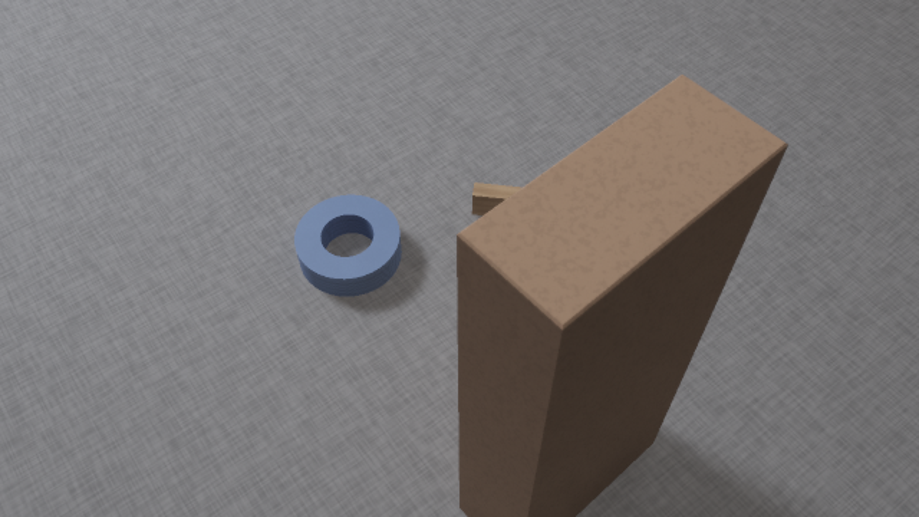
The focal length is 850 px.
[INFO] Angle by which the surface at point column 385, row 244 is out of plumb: 90°
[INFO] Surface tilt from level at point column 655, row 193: 0°
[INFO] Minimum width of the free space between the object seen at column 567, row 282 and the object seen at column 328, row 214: 13.3 cm
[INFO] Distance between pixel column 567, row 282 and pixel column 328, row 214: 30.9 cm
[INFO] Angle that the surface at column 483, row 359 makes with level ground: 90°
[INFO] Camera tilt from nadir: 35°
